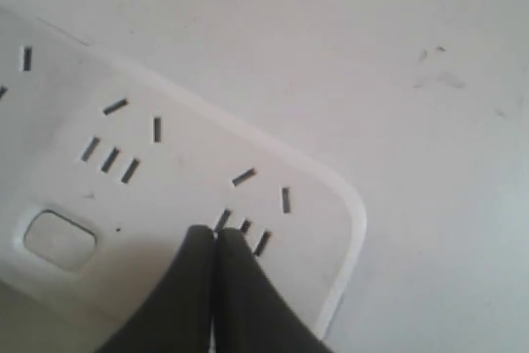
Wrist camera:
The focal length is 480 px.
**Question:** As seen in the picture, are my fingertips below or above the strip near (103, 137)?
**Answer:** below

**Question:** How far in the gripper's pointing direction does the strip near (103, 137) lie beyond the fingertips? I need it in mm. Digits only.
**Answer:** 31

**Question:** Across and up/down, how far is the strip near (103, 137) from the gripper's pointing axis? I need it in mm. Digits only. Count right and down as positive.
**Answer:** (-32, -30)

